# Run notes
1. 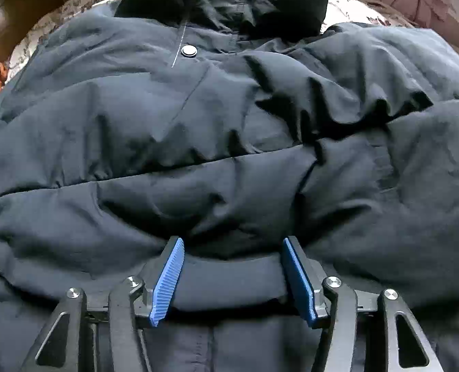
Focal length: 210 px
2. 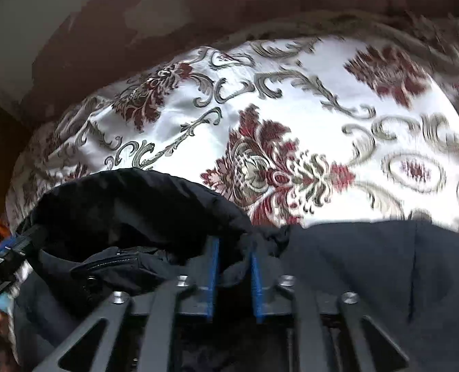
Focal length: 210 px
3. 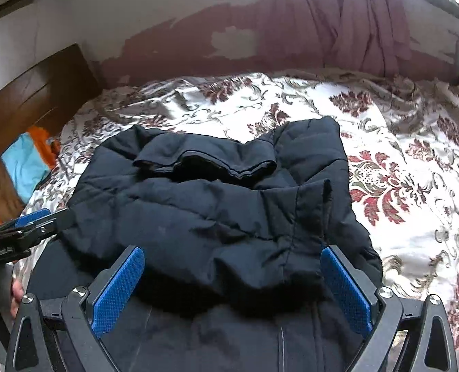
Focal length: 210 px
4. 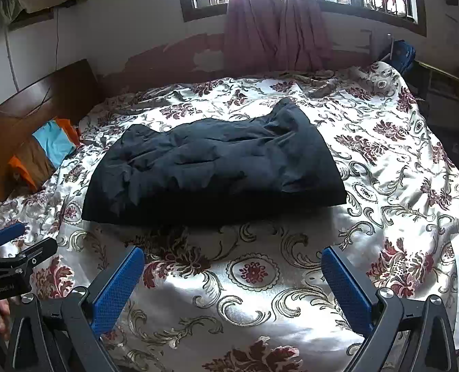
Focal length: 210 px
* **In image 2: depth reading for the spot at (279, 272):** 8.6 centimetres
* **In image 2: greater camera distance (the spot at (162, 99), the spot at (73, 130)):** The spot at (73, 130)
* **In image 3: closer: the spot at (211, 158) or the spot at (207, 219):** The spot at (207, 219)
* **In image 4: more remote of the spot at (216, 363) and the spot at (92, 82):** The spot at (92, 82)
